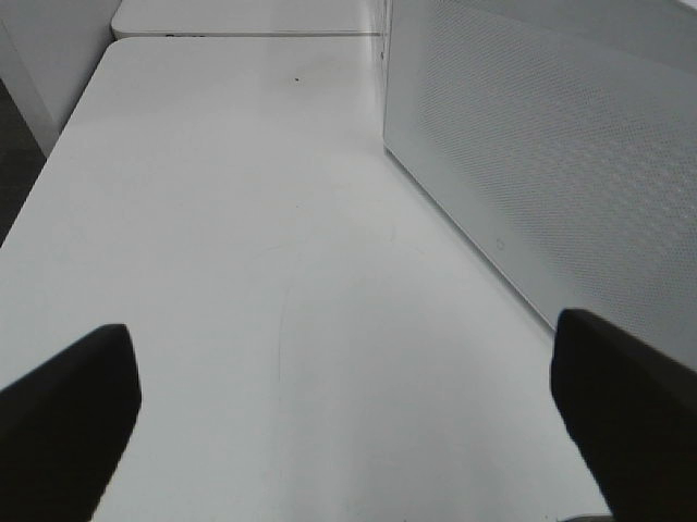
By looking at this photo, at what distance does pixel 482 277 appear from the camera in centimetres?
45.2

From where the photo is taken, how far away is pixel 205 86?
2.069ft

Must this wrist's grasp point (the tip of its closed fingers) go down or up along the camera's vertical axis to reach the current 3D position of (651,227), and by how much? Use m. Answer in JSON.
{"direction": "up", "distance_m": 0.037}

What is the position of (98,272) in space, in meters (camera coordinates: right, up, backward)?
(-0.208, -0.030, -0.454)

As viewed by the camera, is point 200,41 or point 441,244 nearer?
point 441,244

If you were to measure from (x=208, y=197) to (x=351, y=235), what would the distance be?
0.472 ft

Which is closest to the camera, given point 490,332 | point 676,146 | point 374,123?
point 676,146

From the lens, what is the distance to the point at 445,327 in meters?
0.420

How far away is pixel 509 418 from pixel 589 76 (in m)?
0.228

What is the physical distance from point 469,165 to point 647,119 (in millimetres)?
163

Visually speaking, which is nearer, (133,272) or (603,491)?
(603,491)

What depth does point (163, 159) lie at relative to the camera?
0.547m

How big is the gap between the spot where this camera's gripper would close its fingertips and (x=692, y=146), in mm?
216

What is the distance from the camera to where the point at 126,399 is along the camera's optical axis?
4.57 inches

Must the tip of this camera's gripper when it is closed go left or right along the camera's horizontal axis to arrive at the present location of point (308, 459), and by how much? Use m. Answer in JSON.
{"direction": "left", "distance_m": 0.025}

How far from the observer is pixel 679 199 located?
264 millimetres

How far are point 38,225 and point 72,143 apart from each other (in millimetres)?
115

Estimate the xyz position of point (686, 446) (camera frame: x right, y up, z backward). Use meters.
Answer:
(0.050, -0.031, -0.079)

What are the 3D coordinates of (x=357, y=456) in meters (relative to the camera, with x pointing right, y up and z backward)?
(0.007, -0.145, -0.356)

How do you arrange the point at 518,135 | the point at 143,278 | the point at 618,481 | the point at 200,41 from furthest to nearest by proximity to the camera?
1. the point at 200,41
2. the point at 143,278
3. the point at 518,135
4. the point at 618,481

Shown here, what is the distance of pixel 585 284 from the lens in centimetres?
35.0

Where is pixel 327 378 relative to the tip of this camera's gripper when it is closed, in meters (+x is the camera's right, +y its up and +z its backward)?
(-0.014, -0.072, -0.271)

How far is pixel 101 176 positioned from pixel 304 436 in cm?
33.1

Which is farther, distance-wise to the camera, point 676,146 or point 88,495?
point 676,146

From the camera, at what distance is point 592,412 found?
0.349ft

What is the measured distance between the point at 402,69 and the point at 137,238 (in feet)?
0.898

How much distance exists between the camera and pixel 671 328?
299mm
